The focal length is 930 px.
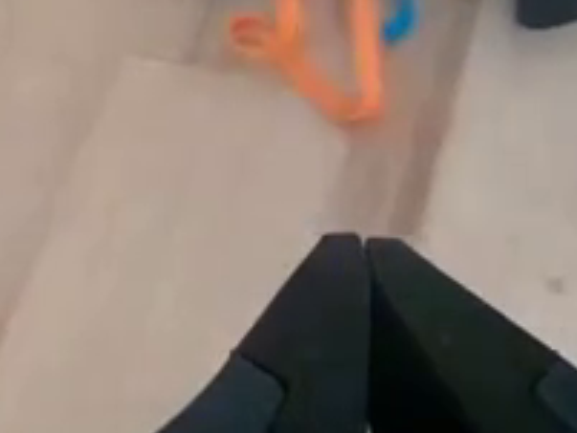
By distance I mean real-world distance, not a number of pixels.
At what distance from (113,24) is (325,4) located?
6.2cm

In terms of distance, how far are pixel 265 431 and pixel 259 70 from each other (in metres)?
0.191

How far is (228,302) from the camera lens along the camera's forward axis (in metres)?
0.227

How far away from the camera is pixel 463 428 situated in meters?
0.069

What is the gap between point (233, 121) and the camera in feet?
0.799

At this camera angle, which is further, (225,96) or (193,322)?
(225,96)

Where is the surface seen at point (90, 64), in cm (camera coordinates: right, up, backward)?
(-5.6, 4.3, -25.9)

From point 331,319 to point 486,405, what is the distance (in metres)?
0.018

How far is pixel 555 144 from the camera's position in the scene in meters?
0.225

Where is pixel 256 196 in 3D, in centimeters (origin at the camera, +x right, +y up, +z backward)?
(-0.8, 0.5, -23.5)

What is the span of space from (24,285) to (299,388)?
0.594ft

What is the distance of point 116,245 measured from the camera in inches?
9.35

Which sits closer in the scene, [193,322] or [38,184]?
[193,322]

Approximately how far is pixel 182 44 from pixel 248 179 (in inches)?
1.83

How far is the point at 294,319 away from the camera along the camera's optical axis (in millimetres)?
82

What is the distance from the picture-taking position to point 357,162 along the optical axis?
9.17 inches

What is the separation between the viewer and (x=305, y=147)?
0.237 meters

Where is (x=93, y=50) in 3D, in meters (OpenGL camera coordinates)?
(-0.056, 0.047, -0.261)

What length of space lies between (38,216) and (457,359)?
0.187 metres

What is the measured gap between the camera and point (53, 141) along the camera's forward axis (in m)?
0.252
